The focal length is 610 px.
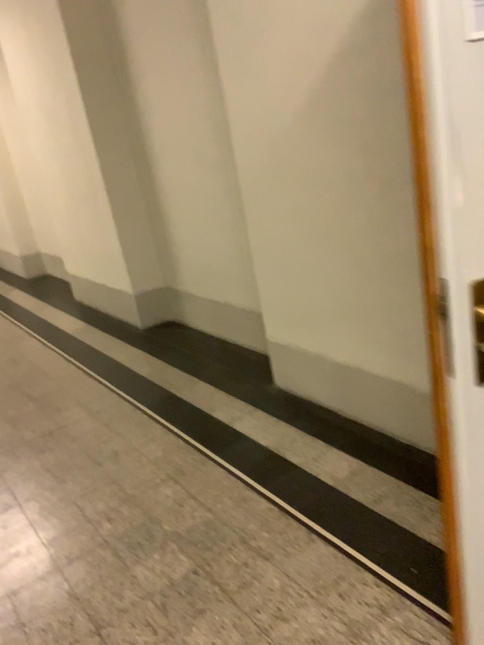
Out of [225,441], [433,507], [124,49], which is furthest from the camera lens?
[124,49]

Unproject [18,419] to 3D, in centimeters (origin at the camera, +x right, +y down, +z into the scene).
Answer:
(-135, 59, 368)

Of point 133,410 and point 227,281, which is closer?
point 133,410

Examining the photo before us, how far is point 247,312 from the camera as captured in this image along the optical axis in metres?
3.90

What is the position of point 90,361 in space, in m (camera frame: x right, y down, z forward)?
(-1.09, 0.28, 4.40)

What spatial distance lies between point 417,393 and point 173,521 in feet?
3.68

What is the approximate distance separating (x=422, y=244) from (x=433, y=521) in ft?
4.26

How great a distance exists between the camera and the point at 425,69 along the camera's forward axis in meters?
1.14

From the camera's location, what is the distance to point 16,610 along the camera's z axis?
84.3 inches

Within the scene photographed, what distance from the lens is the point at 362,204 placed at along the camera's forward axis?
2435 millimetres

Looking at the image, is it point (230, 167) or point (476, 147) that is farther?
point (230, 167)

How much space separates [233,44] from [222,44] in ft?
0.29

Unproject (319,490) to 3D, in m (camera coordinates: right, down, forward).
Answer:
(0.31, 0.68, 2.48)

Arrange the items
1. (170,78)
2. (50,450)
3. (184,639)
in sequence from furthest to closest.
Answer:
(170,78)
(50,450)
(184,639)

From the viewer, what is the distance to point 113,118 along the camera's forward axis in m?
4.51

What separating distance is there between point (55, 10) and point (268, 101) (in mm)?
2348

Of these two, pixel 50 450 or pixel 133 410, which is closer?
pixel 50 450

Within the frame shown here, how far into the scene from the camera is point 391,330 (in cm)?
255

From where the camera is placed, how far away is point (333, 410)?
307cm

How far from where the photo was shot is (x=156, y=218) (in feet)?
15.5

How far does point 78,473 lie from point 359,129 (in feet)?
6.58

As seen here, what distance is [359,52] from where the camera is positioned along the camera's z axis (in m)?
2.18

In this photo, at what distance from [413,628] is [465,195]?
1261mm
